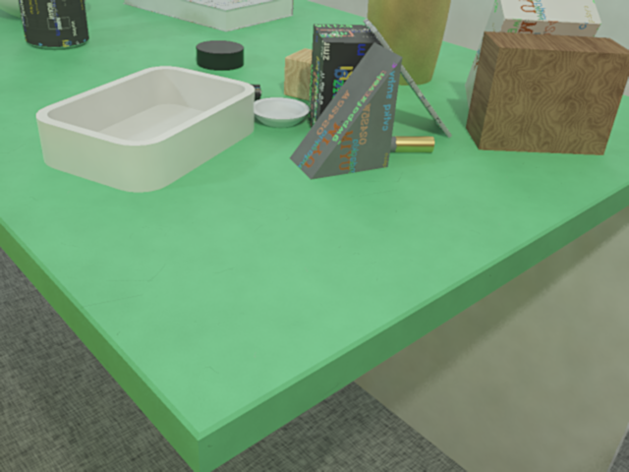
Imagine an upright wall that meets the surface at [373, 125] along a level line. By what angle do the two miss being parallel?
approximately 0°
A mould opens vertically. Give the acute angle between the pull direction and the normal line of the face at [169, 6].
approximately 90°
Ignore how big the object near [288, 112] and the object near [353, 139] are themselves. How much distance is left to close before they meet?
approximately 54 mm
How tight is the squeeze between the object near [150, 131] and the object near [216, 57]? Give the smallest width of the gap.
approximately 115 mm
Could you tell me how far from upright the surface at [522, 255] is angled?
approximately 0°
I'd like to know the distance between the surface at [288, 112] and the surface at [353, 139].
approximately 136 mm
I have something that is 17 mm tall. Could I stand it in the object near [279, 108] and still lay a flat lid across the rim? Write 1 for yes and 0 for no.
0
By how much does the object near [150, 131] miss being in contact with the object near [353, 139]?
approximately 54 mm
